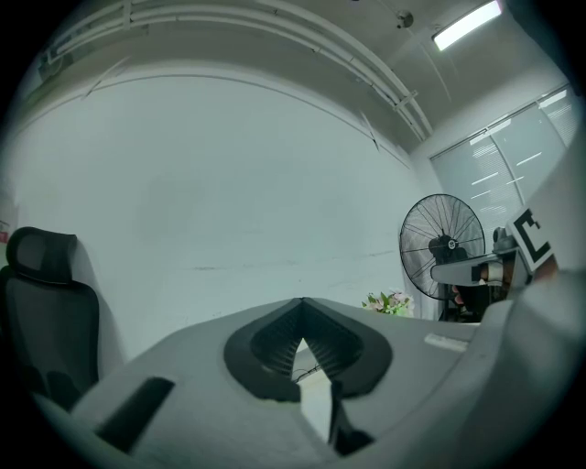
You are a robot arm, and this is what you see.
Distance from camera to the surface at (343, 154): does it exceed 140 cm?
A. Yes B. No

B

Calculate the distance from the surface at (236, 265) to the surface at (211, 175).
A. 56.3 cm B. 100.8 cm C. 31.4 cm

C

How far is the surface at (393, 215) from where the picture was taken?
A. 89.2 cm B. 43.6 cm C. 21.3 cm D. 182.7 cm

A

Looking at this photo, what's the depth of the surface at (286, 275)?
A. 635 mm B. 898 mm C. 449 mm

C

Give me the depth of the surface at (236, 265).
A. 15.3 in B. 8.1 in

A

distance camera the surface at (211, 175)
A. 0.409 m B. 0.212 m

A

